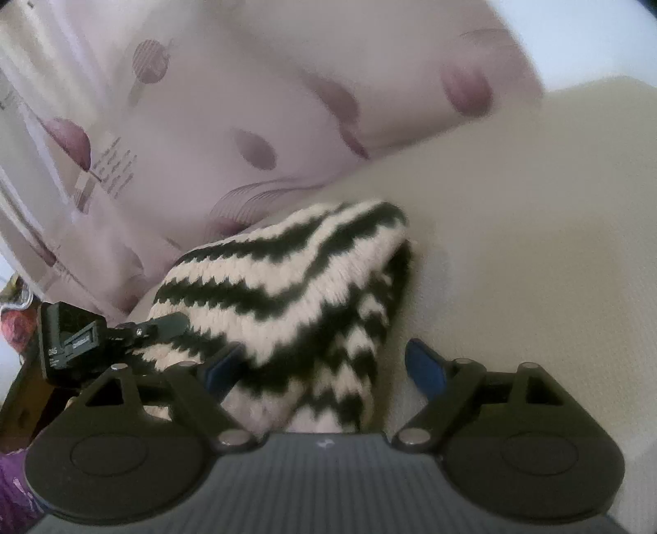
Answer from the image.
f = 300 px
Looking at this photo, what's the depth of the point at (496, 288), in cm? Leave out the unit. 15.2
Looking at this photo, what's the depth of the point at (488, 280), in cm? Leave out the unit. 15.9
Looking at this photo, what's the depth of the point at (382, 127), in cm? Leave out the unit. 34.6
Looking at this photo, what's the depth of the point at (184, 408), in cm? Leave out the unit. 6.7
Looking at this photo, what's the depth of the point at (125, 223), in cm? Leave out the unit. 58.4
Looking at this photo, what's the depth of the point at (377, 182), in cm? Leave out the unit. 33.1
